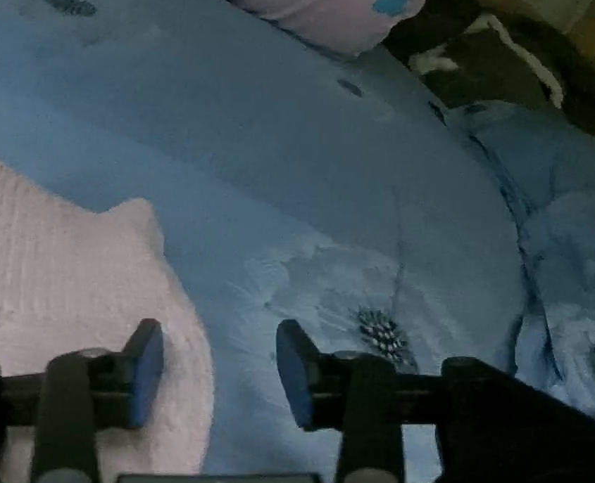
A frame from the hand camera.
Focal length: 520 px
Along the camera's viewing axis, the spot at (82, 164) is 10.1 in out.
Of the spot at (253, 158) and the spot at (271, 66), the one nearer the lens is the spot at (253, 158).
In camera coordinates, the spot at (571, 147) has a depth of 27.9 in.
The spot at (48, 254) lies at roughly 6.6 in from the camera.
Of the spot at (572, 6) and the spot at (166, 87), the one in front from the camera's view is the spot at (166, 87).
